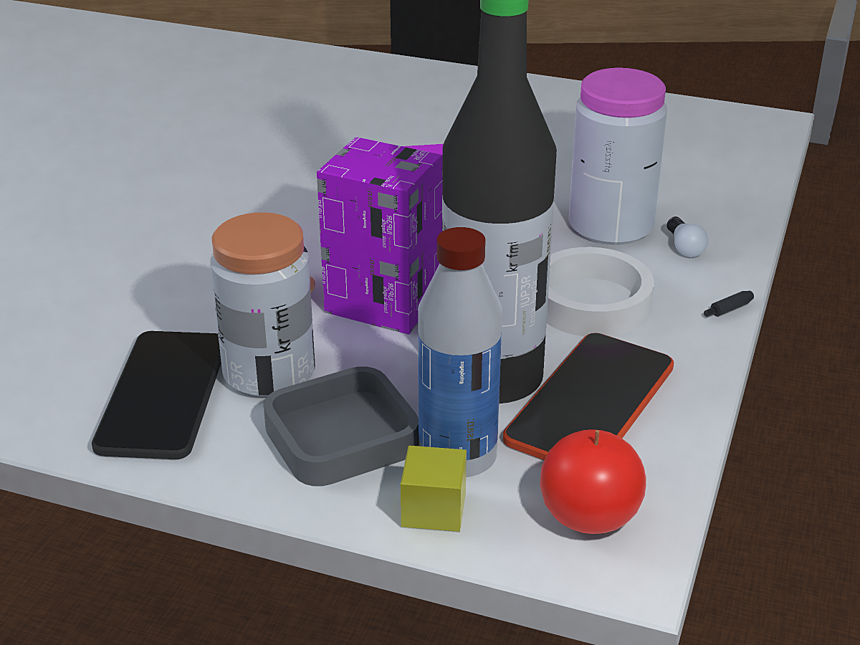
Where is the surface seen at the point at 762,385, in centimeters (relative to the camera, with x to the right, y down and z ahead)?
(55.2, 10.5, 219.4)

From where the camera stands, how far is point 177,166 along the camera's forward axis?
1.26 m

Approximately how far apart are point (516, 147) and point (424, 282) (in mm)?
208

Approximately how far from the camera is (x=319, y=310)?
1.05 metres

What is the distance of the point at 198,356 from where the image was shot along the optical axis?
98.9 centimetres

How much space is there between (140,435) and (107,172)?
1.360 ft

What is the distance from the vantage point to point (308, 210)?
1.19 meters

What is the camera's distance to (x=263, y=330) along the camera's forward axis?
3.023 ft

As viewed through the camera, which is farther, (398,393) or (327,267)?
(327,267)

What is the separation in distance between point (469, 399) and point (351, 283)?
0.683ft

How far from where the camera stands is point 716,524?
1919 mm

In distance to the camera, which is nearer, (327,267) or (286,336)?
(286,336)

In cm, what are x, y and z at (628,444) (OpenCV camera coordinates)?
(12.5, 7.7, 83.2)

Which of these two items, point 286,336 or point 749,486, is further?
point 749,486

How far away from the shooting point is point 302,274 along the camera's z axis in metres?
0.92

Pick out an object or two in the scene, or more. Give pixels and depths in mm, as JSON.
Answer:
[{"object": "jar", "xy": [617, 155], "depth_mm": 1083}]

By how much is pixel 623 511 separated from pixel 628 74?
436mm

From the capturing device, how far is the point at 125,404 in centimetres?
94.1
